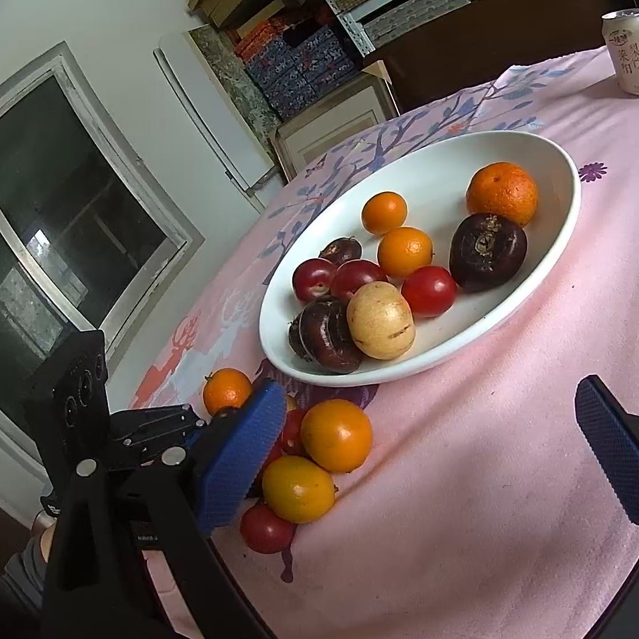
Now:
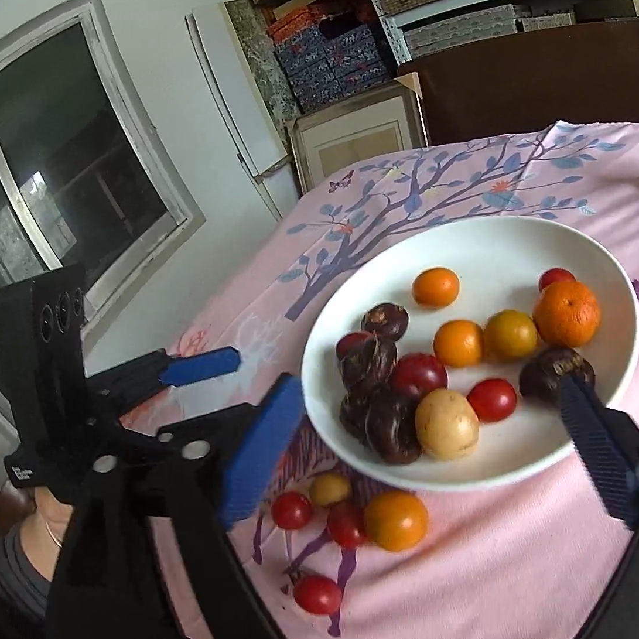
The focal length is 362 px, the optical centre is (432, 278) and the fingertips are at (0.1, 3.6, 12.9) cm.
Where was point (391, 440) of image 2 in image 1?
[323, 338]
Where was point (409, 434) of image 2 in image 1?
[343, 333]
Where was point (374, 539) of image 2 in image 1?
[312, 457]
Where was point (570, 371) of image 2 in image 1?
[492, 234]
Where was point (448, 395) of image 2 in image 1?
[374, 284]
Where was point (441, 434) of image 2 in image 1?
[367, 321]
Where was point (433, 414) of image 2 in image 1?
[357, 303]
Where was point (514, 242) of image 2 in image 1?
[457, 158]
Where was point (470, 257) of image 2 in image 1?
[419, 183]
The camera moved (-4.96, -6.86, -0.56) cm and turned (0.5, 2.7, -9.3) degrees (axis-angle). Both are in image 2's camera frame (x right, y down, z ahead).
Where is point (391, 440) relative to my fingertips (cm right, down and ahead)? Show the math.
In image 1: (323, 338)
Lens distortion: too large to triangulate
Estimated depth ≈ 18.7 cm
Right of the camera ≈ -2.3 cm
Down from the camera ≈ 9.0 cm
From the fingertips = (right, down, depth) - fingertips = (-2.3, 9.0, 18.7) - (0.1, 3.6, 12.9) = (-2.4, 5.4, 5.8) cm
Between the fingers? no
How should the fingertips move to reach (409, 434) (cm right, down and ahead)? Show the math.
In image 1: (343, 333)
Lens distortion: too large to triangulate
Estimated depth ≈ 19.6 cm
Right of the camera ≈ -1.3 cm
Down from the camera ≈ 9.1 cm
From the fingertips = (right, down, depth) - fingertips = (-1.3, 9.1, 19.6) - (0.1, 3.6, 12.9) = (-1.4, 5.5, 6.7) cm
Between the fingers? no
